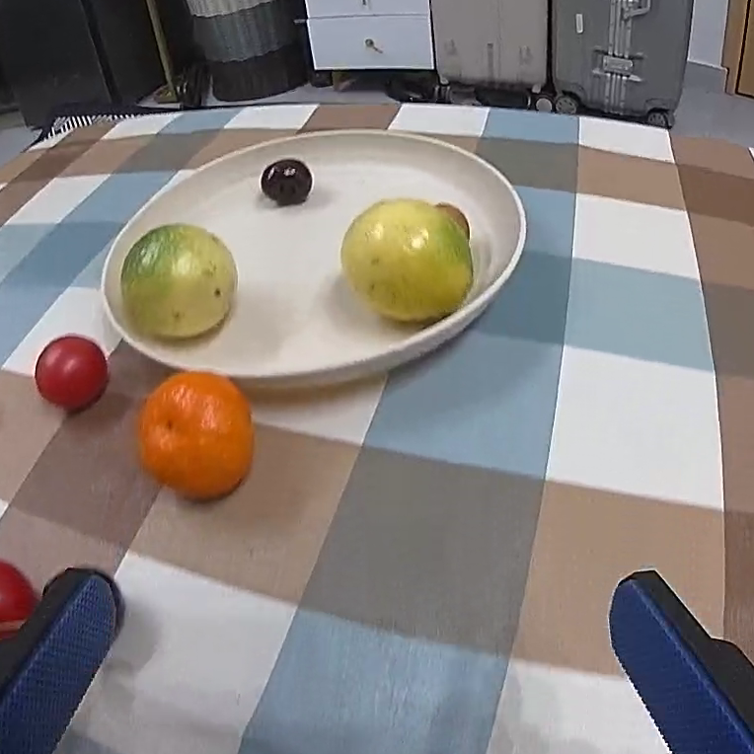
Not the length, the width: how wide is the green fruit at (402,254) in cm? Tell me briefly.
About 4.9 cm across.

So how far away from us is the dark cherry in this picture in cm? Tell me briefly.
The depth is 30.7 cm.

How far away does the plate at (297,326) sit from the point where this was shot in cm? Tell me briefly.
Approximately 25.5 cm.

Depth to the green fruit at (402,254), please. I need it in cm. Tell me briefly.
21.4 cm or so.

